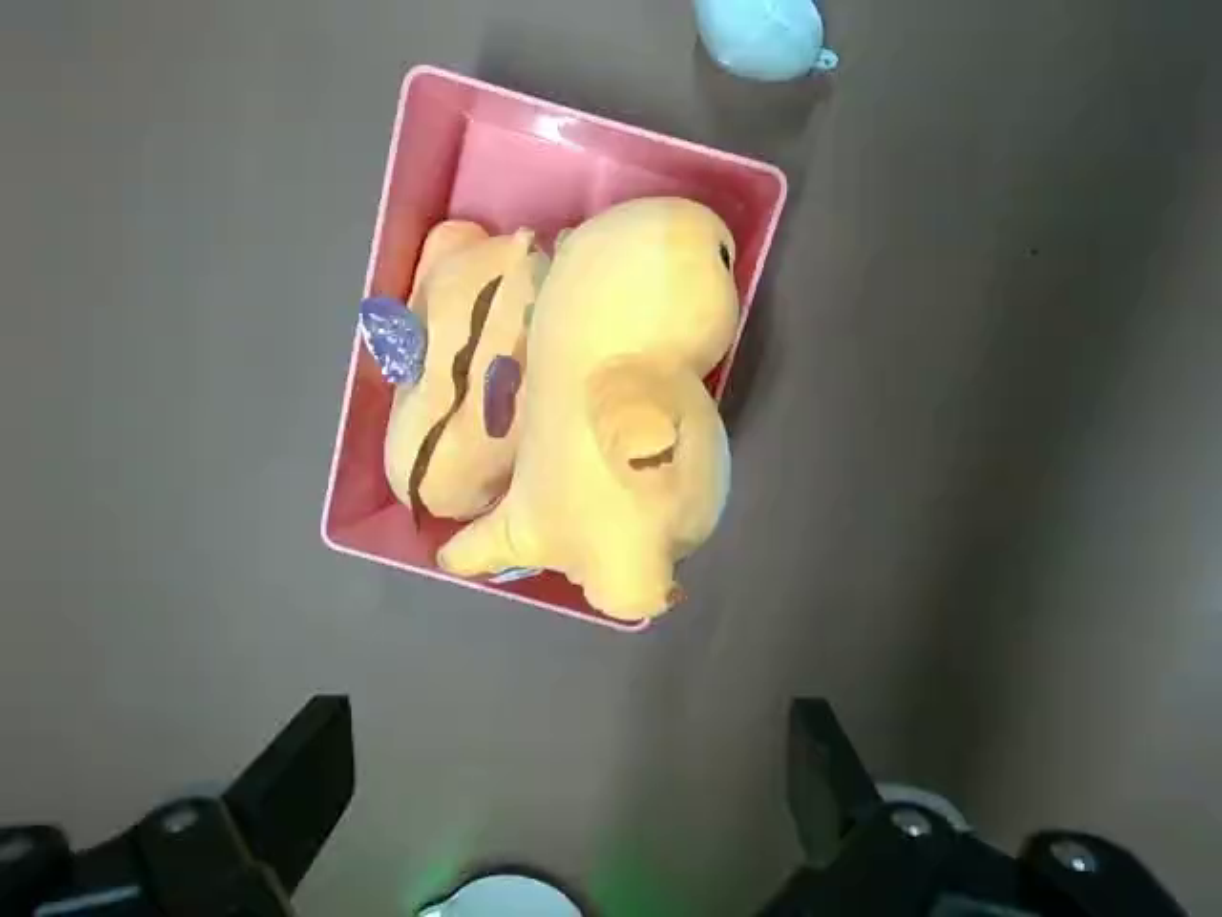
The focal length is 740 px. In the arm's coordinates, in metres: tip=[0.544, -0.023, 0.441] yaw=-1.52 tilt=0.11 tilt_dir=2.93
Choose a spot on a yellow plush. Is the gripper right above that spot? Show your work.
Yellow plush: pixel (621, 472)
Spot straight below the gripper: (617, 467)
Gap right in the image ≈ 0.002 m
Gap up in the image ≈ -0.004 m
Image right, in the arm's axes = (cos(yaw), sin(yaw)) = (cos(-1.52), sin(-1.52)) = (0.051, -0.999)
Image up, in the arm's axes = (-sin(yaw), cos(yaw)) = (0.999, 0.051)
Move = gap right × image right + gap up × image up = 0.002 × (0.051, -0.999) + (-0.004) × (0.999, 0.051) = (-0.004, -0.002) m
New position = tip + move = (0.544, -0.023) + (-0.004, -0.002) = (0.540, -0.025) m
Distance to move = √((-0.004)² + (-0.002)²) = 0.004 m
Lined up (within 0.02 m)? 0.004 < 0.02, so yes
